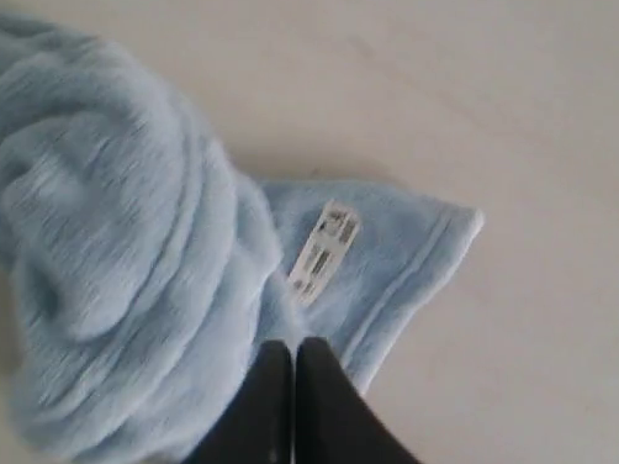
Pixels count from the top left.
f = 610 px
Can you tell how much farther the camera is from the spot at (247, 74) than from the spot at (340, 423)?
9.4 inches
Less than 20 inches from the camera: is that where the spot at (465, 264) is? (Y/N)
Y
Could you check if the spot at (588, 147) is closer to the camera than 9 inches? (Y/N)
N
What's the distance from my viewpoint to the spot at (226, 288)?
9.4 inches
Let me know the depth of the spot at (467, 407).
13.9 inches
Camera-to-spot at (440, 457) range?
13.7 inches
